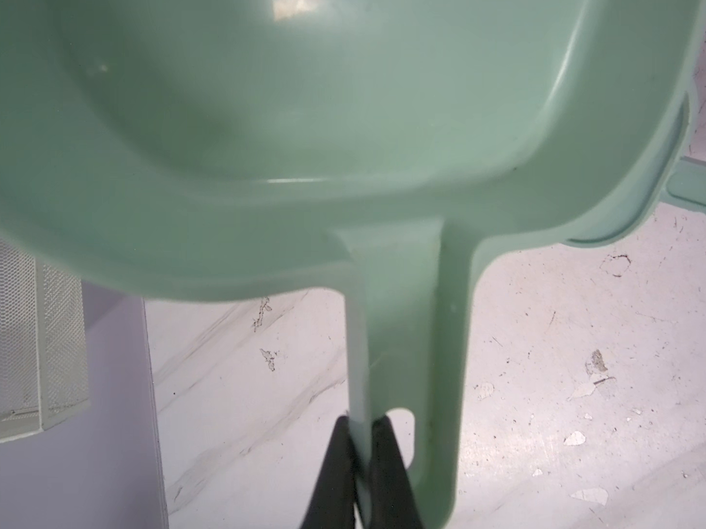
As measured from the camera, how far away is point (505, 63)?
0.083 meters

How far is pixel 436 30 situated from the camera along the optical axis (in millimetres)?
76

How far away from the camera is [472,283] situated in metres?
0.069

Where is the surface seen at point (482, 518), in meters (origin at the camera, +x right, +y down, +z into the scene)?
(0.127, 0.231, 0.323)

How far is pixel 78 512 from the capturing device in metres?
0.402

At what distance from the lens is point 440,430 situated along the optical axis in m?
0.087

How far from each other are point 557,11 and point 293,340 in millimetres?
362

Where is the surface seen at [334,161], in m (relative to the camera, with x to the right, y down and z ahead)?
(-0.005, -0.025, 0.084)

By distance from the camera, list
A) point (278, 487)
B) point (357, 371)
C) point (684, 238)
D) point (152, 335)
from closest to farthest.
1. point (357, 371)
2. point (684, 238)
3. point (278, 487)
4. point (152, 335)

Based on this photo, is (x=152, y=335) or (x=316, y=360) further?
(x=152, y=335)

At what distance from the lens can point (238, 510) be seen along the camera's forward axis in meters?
0.404

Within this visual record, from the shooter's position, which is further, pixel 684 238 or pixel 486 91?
pixel 684 238

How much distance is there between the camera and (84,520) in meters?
0.406

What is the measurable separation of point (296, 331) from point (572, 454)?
0.975 feet

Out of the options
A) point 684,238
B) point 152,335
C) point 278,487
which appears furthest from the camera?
point 152,335

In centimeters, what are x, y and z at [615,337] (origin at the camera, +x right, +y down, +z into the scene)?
(24.1, 6.2, 29.4)

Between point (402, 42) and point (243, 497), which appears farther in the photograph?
point (243, 497)

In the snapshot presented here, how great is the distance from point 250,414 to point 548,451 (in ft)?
1.051

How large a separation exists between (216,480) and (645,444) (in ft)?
1.489

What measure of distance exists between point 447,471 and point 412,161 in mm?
79

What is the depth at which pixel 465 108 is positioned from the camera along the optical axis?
86 millimetres

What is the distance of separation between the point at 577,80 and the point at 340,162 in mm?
68

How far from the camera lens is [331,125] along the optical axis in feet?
0.264
